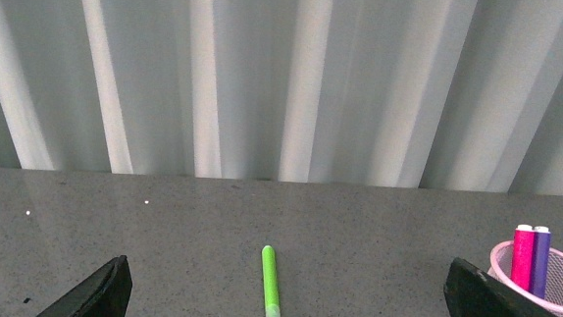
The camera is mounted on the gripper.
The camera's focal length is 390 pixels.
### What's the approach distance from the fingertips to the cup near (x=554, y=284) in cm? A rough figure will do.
22 cm.

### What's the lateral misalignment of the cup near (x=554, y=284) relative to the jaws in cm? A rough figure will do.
Right 31 cm.

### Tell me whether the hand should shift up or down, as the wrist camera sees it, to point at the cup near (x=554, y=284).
Down.

